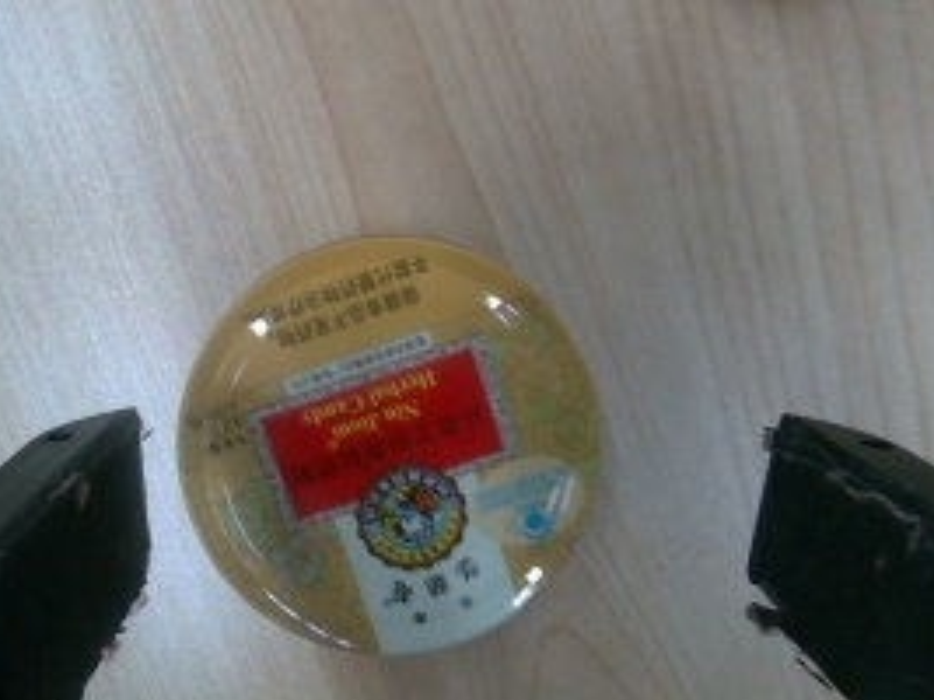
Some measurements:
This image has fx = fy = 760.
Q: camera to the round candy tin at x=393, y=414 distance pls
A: 12.6 centimetres
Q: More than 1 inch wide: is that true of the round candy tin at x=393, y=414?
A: yep
